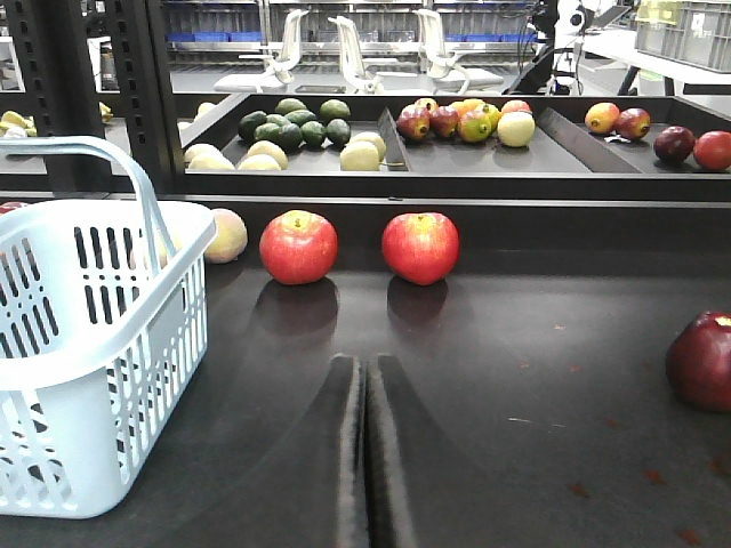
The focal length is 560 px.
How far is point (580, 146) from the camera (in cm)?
126.7
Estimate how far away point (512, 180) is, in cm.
90.1
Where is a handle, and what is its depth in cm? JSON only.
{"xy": [97, 147], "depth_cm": 38.3}
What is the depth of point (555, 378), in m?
0.555
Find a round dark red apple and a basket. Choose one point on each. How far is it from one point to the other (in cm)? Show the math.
Round dark red apple: at (699, 356), depth ~ 48.8 cm
Basket: at (105, 337), depth ~ 34.1 cm
Difference in the image plane ~ 44.4 cm
Depth difference = 48.8 - 34.1 = 14.7 cm
Total distance = sqrt(difference in the image plane**2 + depth difference**2) = sqrt(44.4**2 + 14.7**2) = 46.8 cm
